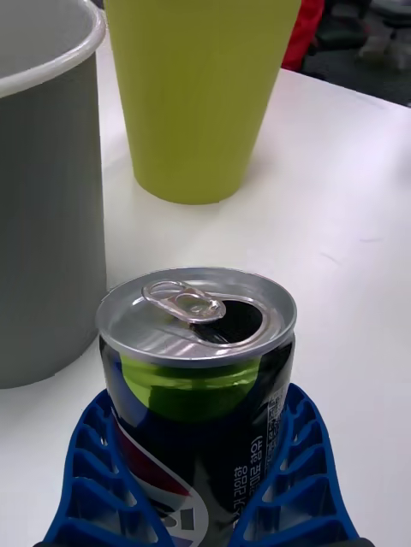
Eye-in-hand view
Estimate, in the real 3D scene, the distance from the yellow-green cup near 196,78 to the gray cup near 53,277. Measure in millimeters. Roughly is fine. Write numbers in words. two hundred twenty-four millimetres
